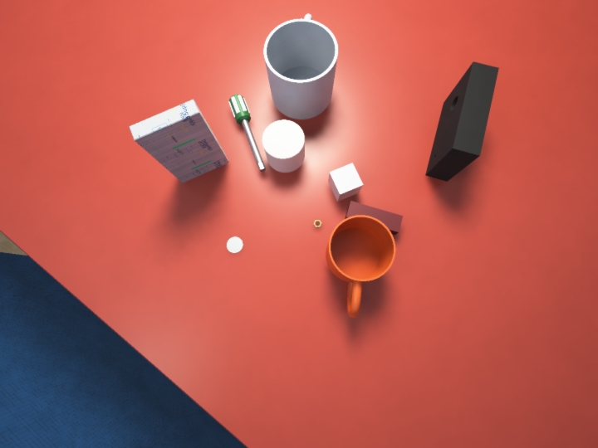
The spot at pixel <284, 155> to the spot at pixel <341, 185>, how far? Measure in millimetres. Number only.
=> 82
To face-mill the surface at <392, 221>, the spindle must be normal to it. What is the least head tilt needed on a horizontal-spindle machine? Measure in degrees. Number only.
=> 90
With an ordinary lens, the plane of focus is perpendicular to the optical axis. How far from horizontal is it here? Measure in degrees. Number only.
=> 12
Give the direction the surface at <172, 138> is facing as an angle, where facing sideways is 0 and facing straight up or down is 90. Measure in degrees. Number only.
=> 0
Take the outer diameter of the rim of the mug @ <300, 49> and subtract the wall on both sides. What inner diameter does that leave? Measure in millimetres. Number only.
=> 85
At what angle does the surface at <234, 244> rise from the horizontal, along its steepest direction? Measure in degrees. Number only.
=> 0
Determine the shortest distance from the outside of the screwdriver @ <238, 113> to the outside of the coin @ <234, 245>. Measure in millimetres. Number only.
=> 95
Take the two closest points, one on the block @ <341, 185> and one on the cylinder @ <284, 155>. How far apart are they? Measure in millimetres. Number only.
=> 44
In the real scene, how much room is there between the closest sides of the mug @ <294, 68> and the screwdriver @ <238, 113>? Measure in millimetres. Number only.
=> 38
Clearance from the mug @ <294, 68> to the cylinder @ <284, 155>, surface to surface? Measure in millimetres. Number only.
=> 31
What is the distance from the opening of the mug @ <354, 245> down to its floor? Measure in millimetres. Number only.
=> 63
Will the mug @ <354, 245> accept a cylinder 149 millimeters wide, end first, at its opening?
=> no
